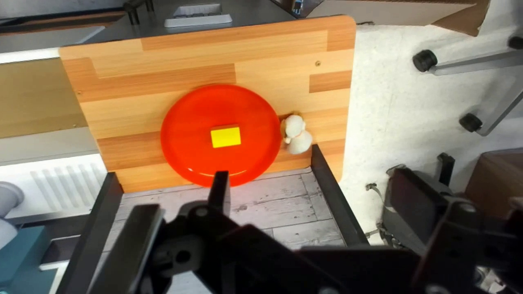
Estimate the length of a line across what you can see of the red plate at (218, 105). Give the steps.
Actual span ≈ 18.3 cm
Edges: (160, 137), (279, 133)
Span in the image = √((279 - 160)² + (137 - 133)²) = 119 px
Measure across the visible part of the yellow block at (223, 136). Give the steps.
Actual span ≈ 4.3 cm
Edges: (211, 138), (240, 134)
Span in the image = √((240 - 211)² + (138 - 134)²) = 29 px
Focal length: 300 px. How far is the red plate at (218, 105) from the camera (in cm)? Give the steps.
Distance from the camera = focal length · actual span / span in the image = 300 · 18.3 / 119 = 46.1 cm
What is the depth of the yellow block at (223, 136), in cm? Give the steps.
Distance from the camera = focal length · actual span / span in the image = 300 · 4.3 / 29 = 44.5 cm
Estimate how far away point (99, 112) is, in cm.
43.9
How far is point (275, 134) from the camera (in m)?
0.480
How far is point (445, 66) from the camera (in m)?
1.020
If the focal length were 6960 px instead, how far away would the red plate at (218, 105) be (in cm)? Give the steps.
Distance from the camera = focal length · actual span / span in the image = 6960 · 18.3 / 119 = 1070.3 cm
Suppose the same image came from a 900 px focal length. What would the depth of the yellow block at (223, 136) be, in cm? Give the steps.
Distance from the camera = focal length · actual span / span in the image = 900 · 4.3 / 29 = 133.4 cm
